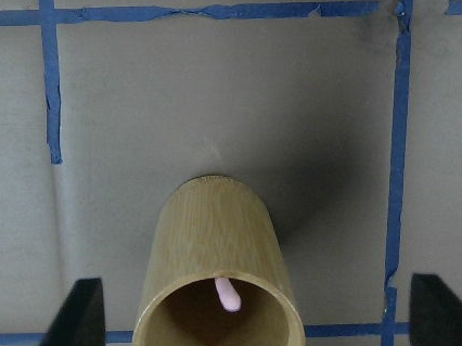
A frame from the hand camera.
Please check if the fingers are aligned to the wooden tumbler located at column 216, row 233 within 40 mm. Yes.
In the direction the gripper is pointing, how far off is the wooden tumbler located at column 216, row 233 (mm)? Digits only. 105
